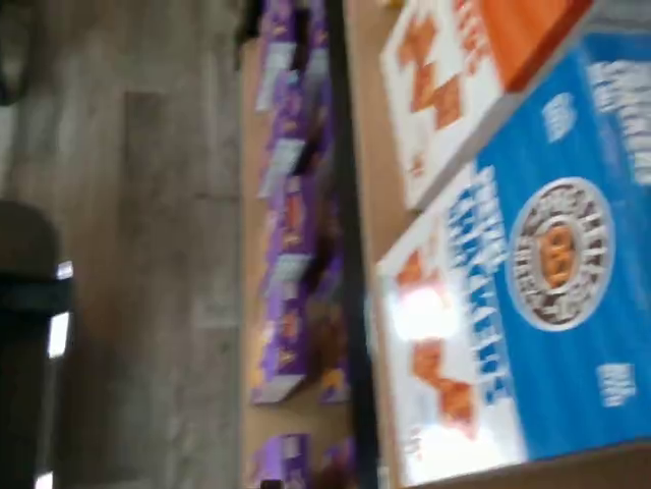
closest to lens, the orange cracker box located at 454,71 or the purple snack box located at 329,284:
the orange cracker box
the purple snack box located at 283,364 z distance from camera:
840 mm
